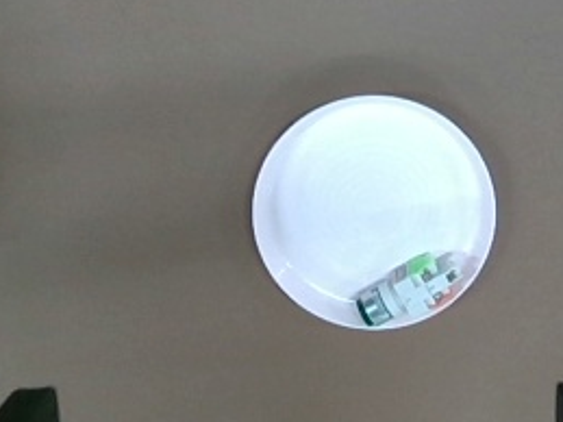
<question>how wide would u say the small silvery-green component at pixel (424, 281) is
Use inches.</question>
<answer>1.6</answer>
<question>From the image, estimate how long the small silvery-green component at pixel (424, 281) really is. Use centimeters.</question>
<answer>8.8</answer>
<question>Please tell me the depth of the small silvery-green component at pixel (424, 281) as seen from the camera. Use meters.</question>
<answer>0.632</answer>
